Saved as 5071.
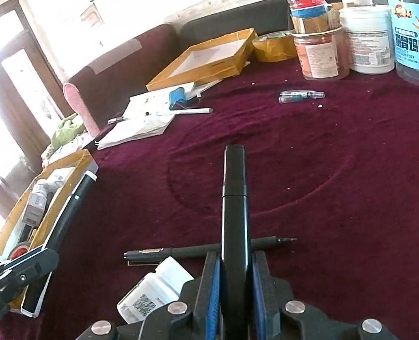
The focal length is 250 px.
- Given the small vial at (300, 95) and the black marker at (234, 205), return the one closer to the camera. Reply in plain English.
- The small vial at (300, 95) and the black marker at (234, 205) differ in depth, and the closer of them is the black marker.
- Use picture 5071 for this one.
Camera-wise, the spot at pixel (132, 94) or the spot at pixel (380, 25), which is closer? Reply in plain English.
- Of the spot at pixel (132, 94) and the spot at pixel (380, 25), the shallower in depth is the spot at pixel (380, 25).
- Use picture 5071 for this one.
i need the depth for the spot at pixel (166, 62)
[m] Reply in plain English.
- The distance from the camera to the spot at pixel (166, 62) is 1.723 m.
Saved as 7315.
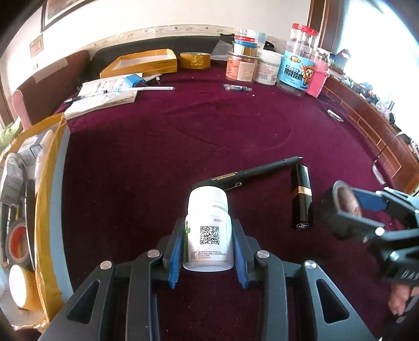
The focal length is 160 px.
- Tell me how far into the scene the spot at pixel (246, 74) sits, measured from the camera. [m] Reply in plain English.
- The distance from the camera to the spot at pixel (246, 74) is 0.342 m.
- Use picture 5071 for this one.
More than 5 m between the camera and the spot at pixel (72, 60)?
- no
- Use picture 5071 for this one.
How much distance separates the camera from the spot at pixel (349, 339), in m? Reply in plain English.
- The image puts the spot at pixel (349, 339) at a depth of 0.054 m.
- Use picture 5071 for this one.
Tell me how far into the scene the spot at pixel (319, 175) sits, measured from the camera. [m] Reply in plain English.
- Measured from the camera, the spot at pixel (319, 175) is 0.210 m away.
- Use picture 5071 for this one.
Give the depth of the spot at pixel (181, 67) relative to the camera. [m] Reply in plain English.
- The distance from the camera to the spot at pixel (181, 67) is 0.690 m.
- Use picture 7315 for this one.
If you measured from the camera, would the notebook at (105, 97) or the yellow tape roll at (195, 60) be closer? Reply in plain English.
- From the camera's viewpoint, the closer of the notebook at (105, 97) and the yellow tape roll at (195, 60) is the notebook.
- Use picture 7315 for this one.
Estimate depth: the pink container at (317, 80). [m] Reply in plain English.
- In camera coordinates, the pink container at (317, 80) has a depth of 0.345 m.
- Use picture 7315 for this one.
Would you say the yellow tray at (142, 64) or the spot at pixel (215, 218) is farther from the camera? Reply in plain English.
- Of the yellow tray at (142, 64) and the spot at pixel (215, 218), the one farther from the camera is the yellow tray at (142, 64).
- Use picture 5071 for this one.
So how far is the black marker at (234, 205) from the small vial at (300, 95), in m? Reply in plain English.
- The direct distance between the black marker at (234, 205) and the small vial at (300, 95) works out to 0.256 m.
